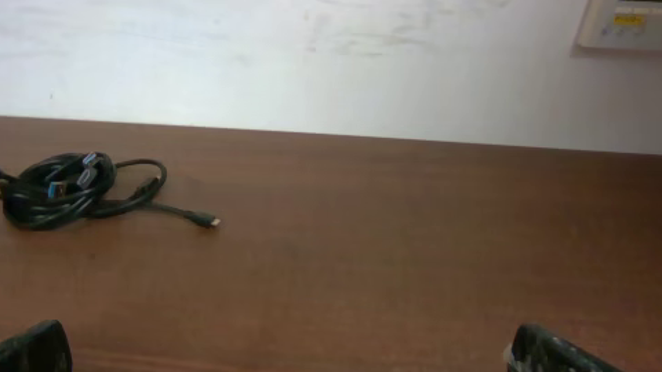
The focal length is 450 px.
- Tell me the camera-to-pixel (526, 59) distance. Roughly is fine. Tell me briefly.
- From the lens, pixel (526, 59) is about 0.58 m away.
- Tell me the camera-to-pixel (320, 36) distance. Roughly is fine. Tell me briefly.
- From the lens, pixel (320, 36) is about 0.56 m away.
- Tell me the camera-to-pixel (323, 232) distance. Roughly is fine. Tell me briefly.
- From the lens, pixel (323, 232) is about 0.43 m away.
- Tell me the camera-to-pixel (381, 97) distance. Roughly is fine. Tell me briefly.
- From the lens, pixel (381, 97) is about 0.60 m away.
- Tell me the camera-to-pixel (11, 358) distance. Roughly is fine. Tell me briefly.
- From the lens, pixel (11, 358) is about 0.07 m away.
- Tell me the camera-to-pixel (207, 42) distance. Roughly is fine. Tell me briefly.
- From the lens, pixel (207, 42) is about 0.56 m away.
